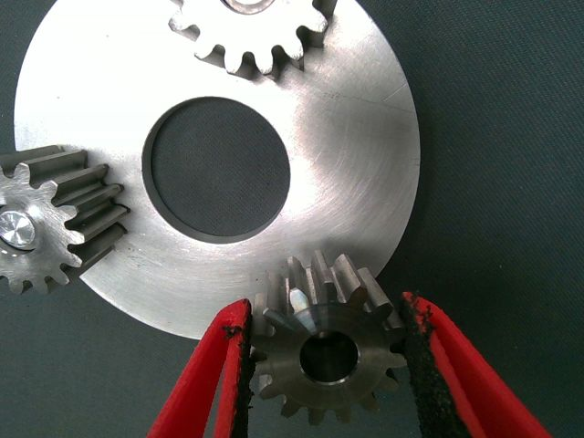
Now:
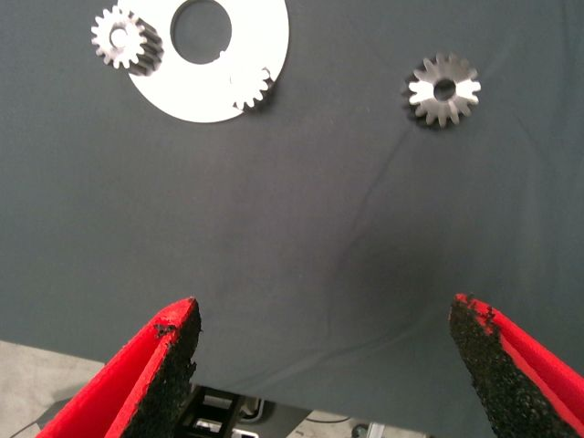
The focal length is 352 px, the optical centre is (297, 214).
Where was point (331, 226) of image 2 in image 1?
out of view
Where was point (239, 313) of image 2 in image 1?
out of view
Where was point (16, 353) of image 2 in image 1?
out of view
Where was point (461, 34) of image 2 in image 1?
out of view
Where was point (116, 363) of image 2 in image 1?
on the gripper
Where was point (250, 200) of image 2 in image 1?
out of view
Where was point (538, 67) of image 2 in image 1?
out of view
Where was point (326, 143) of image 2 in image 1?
hidden
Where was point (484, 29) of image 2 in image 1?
out of view
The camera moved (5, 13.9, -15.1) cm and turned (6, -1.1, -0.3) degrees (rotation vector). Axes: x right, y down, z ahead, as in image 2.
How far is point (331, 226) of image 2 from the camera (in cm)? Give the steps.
Match in image 1: out of view, so can't triangulate
Estimated depth: about 29.7 cm
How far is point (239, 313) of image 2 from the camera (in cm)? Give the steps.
Match in image 1: out of view, so can't triangulate
Estimated depth: about 31.0 cm
